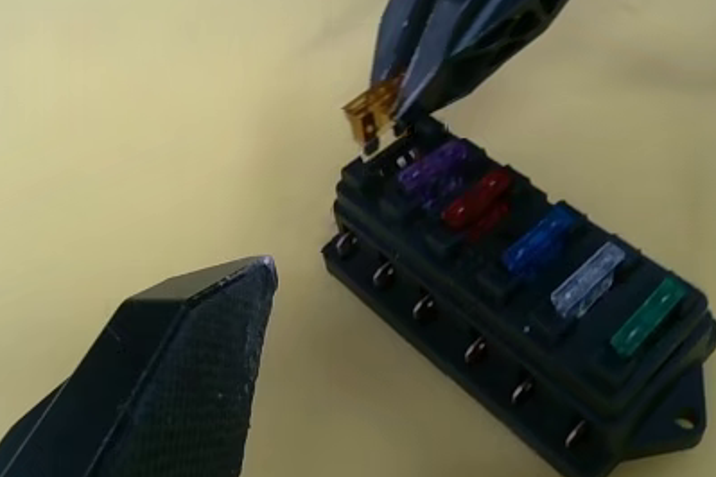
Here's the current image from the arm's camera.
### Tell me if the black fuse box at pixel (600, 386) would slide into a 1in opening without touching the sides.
no

